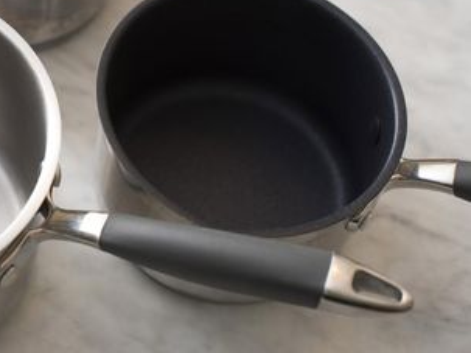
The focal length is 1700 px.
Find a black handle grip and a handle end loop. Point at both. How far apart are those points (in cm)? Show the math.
Black handle grip: at (221, 257), depth ~ 73.1 cm
Handle end loop: at (362, 290), depth ~ 72.0 cm
Gap across the image ~ 6.0 cm
Depth gap = 73.1 - 72.0 = 1.1 cm
Straight-line distance = sqrt(gap across the image**2 + depth gap**2) = sqrt(6.0**2 + 1.1**2) = 6.1 cm
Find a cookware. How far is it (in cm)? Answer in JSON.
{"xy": [254, 114], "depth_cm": 91.1}
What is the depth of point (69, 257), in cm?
85.9
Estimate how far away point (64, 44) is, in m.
0.942
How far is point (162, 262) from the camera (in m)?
0.741
